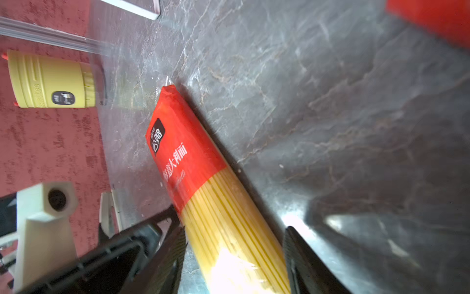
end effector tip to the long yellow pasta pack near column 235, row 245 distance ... 2.2 cm
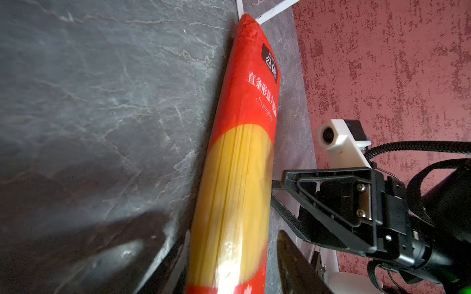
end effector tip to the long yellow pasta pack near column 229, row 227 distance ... 0.9 cm
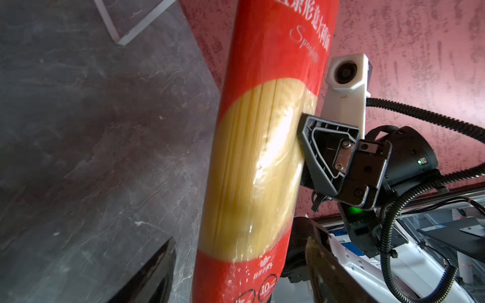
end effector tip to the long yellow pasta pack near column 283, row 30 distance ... 11.5 cm
